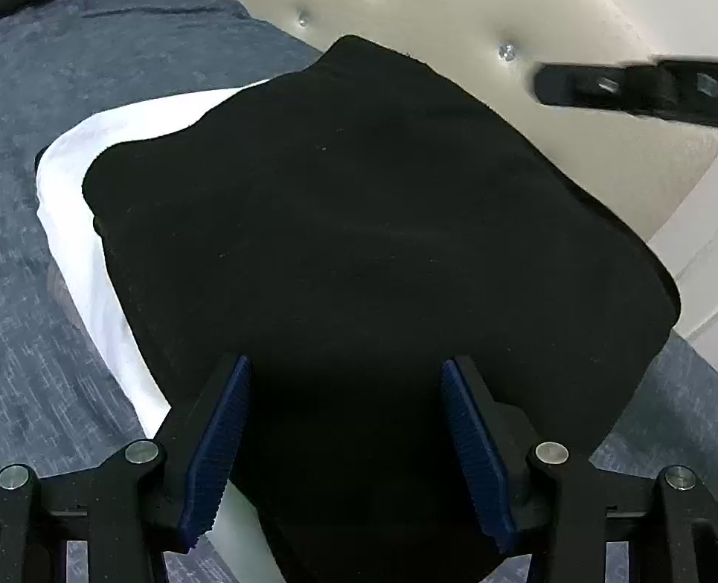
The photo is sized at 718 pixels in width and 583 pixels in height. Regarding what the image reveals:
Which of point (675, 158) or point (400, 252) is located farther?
point (675, 158)

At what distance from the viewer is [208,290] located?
137mm

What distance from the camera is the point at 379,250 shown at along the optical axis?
0.494 ft

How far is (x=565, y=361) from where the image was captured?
0.138 meters

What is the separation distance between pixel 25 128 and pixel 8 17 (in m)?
0.357

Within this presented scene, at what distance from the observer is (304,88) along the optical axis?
213mm

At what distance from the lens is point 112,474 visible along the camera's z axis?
64mm

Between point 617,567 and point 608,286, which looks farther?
point 617,567

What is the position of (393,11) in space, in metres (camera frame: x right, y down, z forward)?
(0.044, -0.336, 0.480)

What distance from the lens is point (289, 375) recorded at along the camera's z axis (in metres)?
0.122

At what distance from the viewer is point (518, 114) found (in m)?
0.459

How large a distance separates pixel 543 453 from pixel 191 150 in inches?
6.88

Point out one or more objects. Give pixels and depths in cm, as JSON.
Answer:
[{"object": "folded black fabric garment", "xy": [366, 240], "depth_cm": 15.3}]

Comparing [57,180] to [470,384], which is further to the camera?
[57,180]

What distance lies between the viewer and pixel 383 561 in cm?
10.2

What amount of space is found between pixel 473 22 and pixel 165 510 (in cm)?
51.6

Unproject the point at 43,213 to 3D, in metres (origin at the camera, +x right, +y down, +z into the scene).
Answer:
(-0.215, -0.048, 0.257)

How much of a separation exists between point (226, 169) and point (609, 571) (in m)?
0.376
